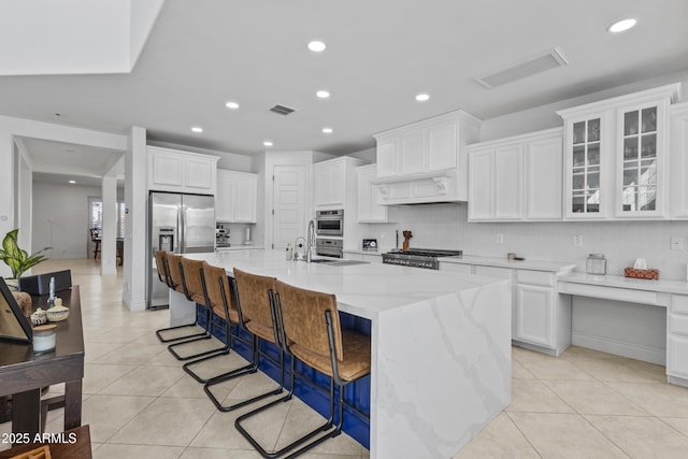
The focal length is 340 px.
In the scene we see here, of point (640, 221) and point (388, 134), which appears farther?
point (388, 134)

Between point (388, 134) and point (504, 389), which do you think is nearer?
point (504, 389)

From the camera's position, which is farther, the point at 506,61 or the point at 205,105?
the point at 205,105

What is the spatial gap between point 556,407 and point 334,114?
3585 millimetres

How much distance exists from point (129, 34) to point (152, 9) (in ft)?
2.87

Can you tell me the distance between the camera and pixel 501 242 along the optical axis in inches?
162

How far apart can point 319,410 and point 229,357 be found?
4.16ft

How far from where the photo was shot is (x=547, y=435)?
201 cm

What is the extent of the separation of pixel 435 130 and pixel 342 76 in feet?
5.18

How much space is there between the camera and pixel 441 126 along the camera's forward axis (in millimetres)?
4160

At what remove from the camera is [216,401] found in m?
2.30

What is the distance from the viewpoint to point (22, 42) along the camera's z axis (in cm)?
303

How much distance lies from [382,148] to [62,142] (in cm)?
439

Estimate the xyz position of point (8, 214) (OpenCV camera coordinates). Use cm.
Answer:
(-419, -19, 425)

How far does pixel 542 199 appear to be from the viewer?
3.52 m

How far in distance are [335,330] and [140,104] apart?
12.4ft

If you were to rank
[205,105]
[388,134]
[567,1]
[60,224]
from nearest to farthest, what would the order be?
[567,1], [205,105], [388,134], [60,224]

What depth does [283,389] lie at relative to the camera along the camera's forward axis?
96.9 inches

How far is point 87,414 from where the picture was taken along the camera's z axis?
2164mm

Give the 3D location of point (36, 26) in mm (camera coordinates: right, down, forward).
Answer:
(-2841, -1874, 3148)

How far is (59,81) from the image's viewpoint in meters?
3.24

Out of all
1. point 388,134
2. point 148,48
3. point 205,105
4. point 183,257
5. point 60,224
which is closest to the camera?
point 148,48

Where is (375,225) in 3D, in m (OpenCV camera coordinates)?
(0.53, -0.07, 5.74)
